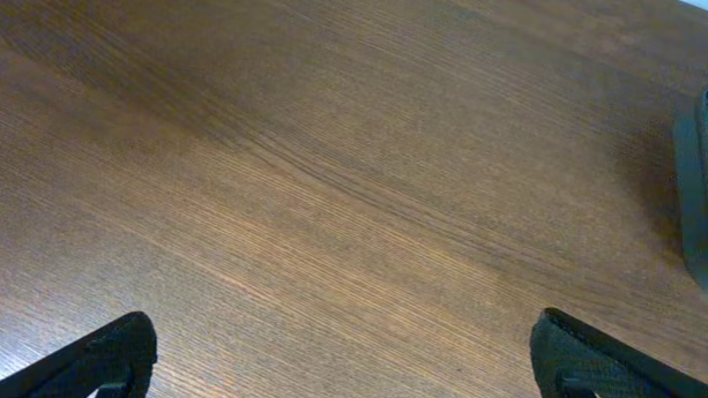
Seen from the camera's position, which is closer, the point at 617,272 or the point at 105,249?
the point at 105,249

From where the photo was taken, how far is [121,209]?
0.306m

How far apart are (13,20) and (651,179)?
64.5 cm

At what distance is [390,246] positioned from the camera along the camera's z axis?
0.314 m

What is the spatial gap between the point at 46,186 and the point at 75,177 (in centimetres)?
2.3

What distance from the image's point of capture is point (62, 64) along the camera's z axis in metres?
0.352

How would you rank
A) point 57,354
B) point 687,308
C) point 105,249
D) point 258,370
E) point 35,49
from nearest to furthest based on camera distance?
point 57,354, point 258,370, point 105,249, point 687,308, point 35,49

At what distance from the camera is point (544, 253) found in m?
0.324

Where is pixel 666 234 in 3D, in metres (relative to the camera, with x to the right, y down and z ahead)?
(0.285, 0.033, 0.341)

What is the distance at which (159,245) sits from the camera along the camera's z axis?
0.298 m

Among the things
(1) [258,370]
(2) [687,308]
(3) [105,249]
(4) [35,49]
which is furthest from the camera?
(4) [35,49]

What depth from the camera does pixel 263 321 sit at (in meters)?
0.284

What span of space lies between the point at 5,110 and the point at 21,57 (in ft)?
0.197

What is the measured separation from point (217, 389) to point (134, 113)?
250 millimetres

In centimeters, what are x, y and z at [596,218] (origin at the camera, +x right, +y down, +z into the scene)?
(22.1, 1.8, 34.1)

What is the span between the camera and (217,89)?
35.6 cm

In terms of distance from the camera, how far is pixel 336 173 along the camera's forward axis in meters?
0.335

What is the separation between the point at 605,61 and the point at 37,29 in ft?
1.945

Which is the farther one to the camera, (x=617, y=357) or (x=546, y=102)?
(x=546, y=102)

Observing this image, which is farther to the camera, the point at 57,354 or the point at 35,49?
the point at 35,49

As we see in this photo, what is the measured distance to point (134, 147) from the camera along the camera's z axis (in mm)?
327

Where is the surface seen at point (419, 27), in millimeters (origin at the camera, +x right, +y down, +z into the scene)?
(72, -187, 408)

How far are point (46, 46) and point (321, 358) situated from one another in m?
0.391
